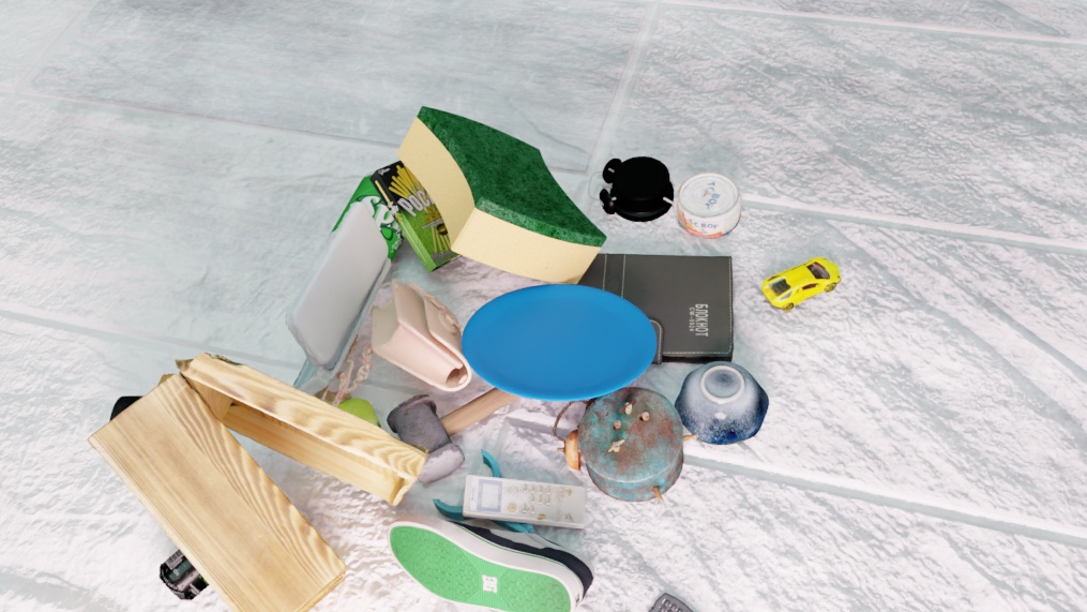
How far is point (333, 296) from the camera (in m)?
1.140
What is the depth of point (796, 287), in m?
1.224
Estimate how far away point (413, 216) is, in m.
1.294
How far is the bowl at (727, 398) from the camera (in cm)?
114.3
